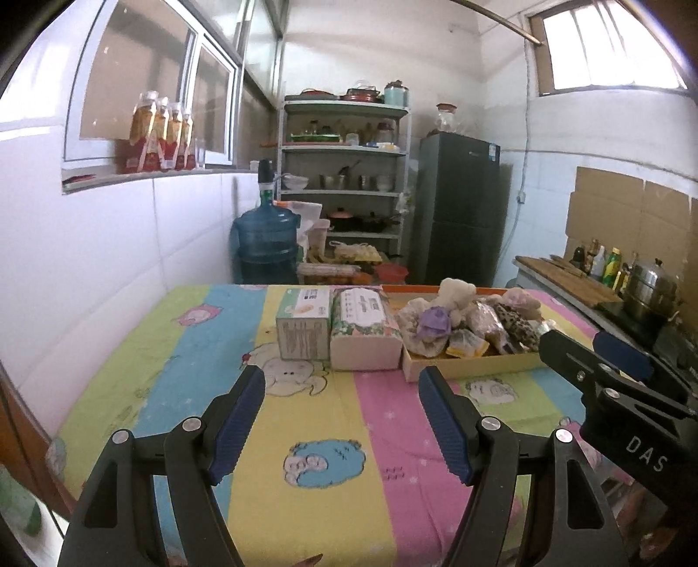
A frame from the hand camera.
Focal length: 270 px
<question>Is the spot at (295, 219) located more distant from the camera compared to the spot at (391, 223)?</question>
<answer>no</answer>
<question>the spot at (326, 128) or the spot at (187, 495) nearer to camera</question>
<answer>the spot at (187, 495)</answer>
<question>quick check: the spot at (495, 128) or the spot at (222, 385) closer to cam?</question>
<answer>the spot at (222, 385)</answer>
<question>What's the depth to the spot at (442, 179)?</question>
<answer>1.77 m</answer>
